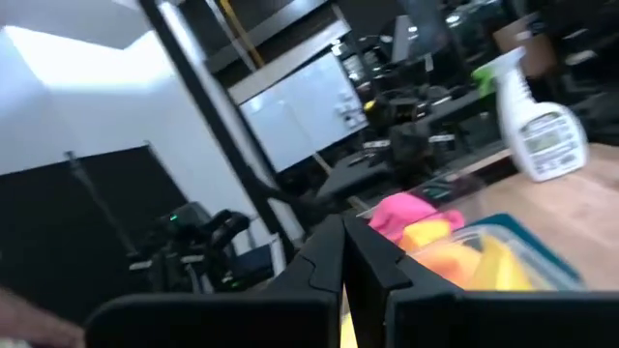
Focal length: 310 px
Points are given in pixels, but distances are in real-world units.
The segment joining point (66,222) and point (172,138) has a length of one hundred sixty centimetres.
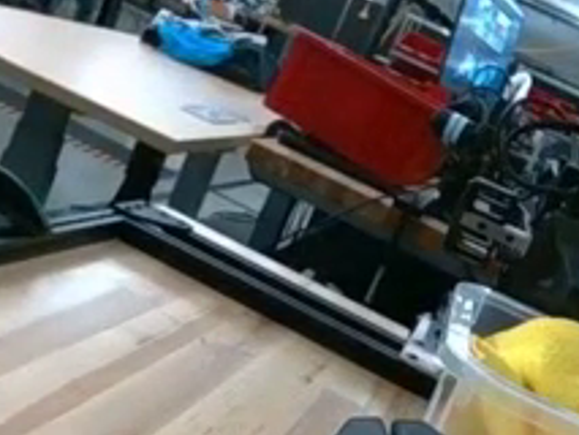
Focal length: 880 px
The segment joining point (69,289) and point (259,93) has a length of two hundred forty-seven centimetres.
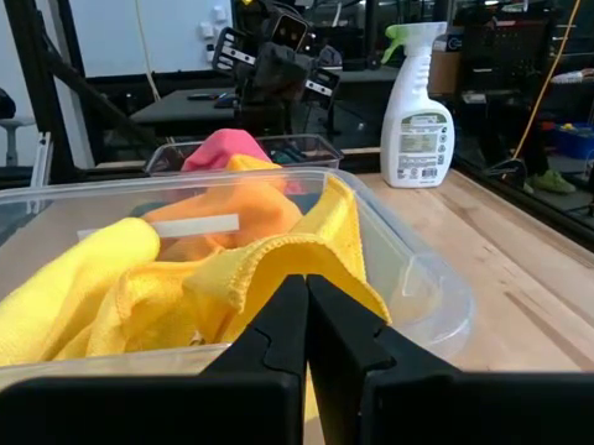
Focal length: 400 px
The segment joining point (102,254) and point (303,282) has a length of sixteen centimetres.
